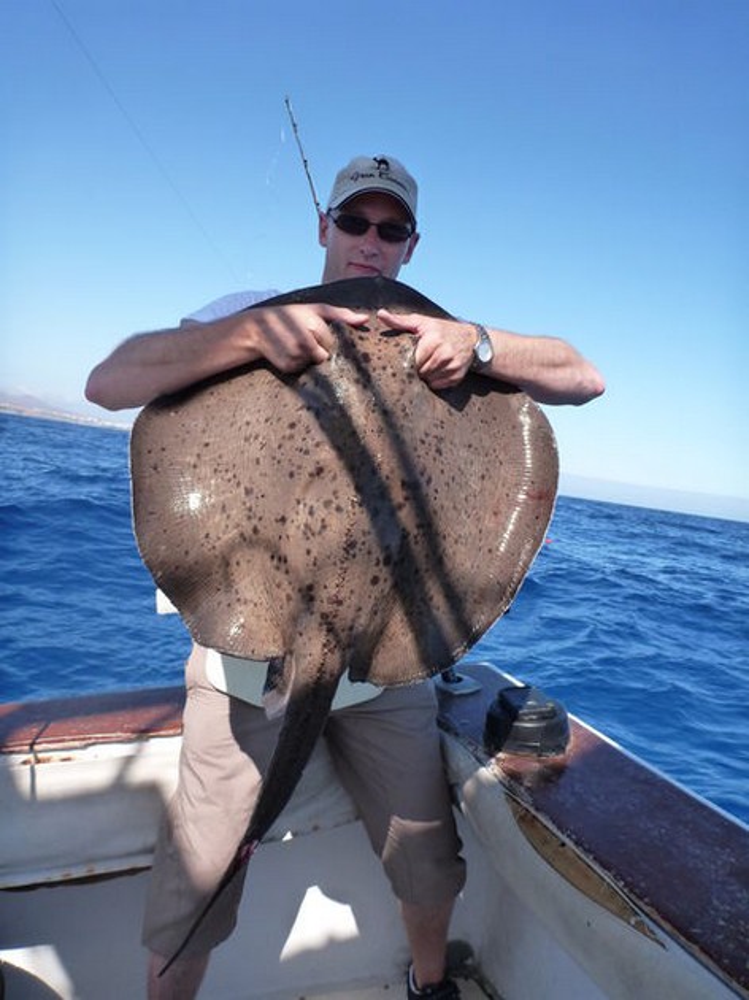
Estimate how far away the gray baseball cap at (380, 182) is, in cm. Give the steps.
Endpoints: (329, 193), (418, 193)
True size ≈ 17.2 cm
Size in pixels = 418 − 329 = 89 px
Focal length ≈ 810 px
Distance = focal length × true size / size in pixels = 810 × 17.2 / 89 = 156.5 cm
